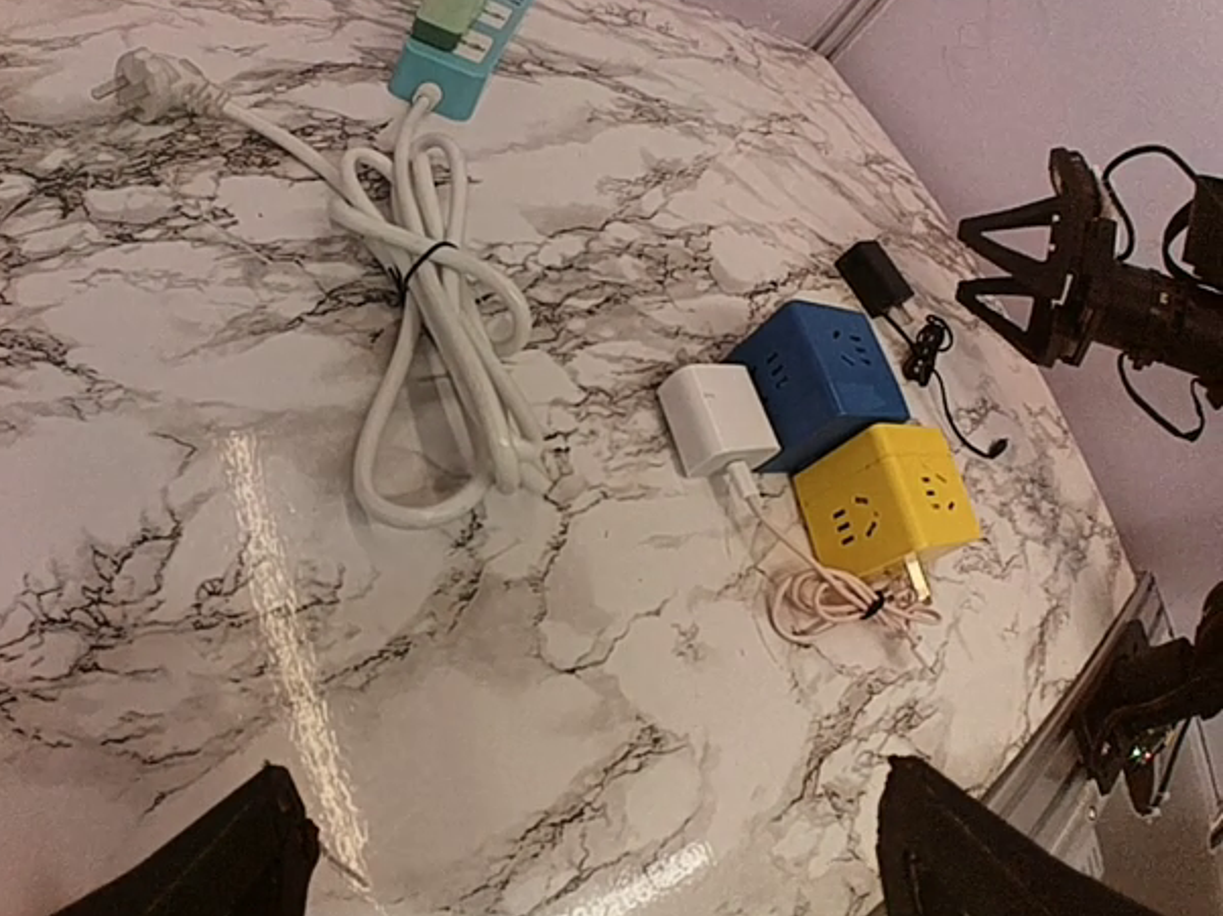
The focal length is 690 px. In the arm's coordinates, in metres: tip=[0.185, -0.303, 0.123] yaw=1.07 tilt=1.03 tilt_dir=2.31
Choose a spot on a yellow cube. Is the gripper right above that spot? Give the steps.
Yellow cube: at (886, 500)
Where the gripper would land: (413, 804)
Error right in the image ≈ 0.174 m
Error up in the image ≈ 0.115 m
Image right, in the arm's axes = (cos(yaw), sin(yaw)) = (cos(1.07), sin(1.07)) = (0.480, 0.877)
Image up, in the arm's axes = (-sin(yaw), cos(yaw)) = (-0.877, 0.480)
Move = error right · image right + error up · image up = 0.174 · (0.480, 0.877) + 0.115 · (-0.877, 0.480) = (-0.017, 0.208) m
Target = tip + move = (0.185, -0.303) + (-0.017, 0.208) = (0.168, -0.095) m
Length of the move = √((-0.017)² + 0.208²) = 0.209 m
Lined up (within 0.02 m)? 0.209 ≥ 0.02, so no
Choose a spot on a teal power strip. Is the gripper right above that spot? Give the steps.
Teal power strip: at (462, 70)
Where the gripper would land: (413, 804)
Error right in the image ≈ -0.025 m, ignoring height (the point only appears right of the landing spot because of the viewpoint)
Error up in the image ≈ 0.323 m
Image right, in the arm's axes = (cos(yaw), sin(yaw)) = (cos(1.07), sin(1.07)) = (0.480, 0.877)
Image up, in the arm's axes = (-sin(yaw), cos(yaw)) = (-0.877, 0.480)
Move = error right · image right + error up · image up = -0.025 · (0.480, 0.877) + 0.323 · (-0.877, 0.480) = (-0.295, 0.133) m
Target = tip + move = (0.185, -0.303) + (-0.295, 0.133) = (-0.110, -0.170) m
Length of the move = √((-0.295)² + 0.133²) = 0.324 m
Lined up (within 0.02 m)? 0.324 ≥ 0.02, so no
